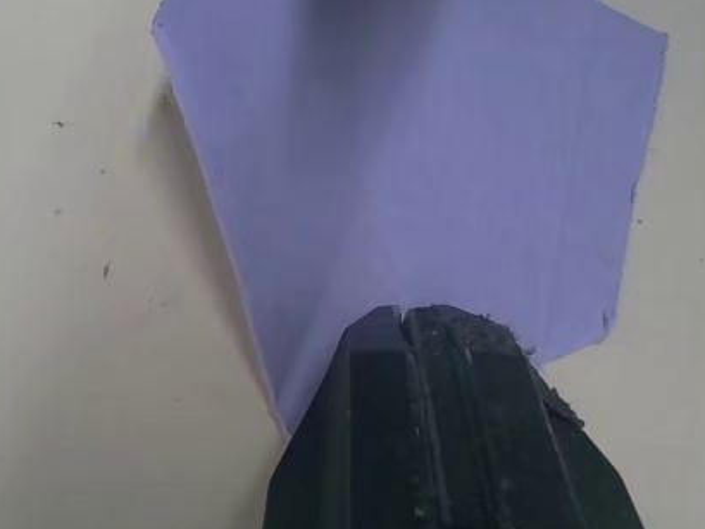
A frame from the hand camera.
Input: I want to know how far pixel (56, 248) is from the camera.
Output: 3.7 inches or so.
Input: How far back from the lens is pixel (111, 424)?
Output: That's 3.4 inches.
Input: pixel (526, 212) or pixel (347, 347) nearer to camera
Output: Pixel (347, 347).
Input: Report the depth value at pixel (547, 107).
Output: Looks like 4.5 inches.
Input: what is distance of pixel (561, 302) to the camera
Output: 4.0 inches from the camera.
